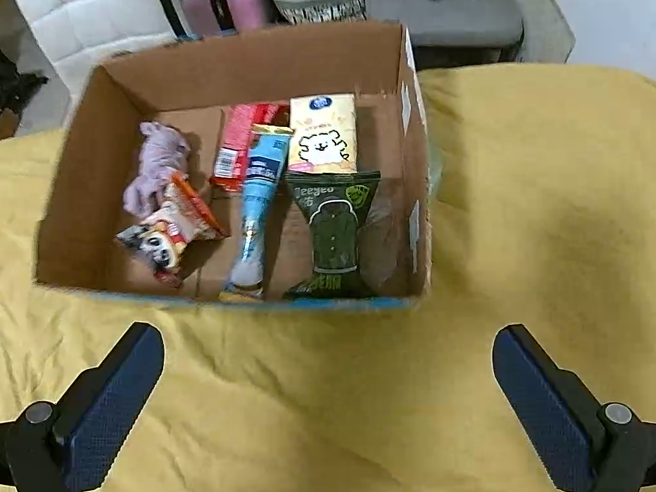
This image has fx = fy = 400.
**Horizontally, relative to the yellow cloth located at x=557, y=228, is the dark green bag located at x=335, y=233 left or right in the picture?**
Left.

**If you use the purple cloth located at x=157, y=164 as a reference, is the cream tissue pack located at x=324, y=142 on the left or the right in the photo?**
Right.

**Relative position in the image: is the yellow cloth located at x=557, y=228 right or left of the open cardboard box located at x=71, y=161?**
Right.

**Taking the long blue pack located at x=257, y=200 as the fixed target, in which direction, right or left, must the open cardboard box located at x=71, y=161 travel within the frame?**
Right.

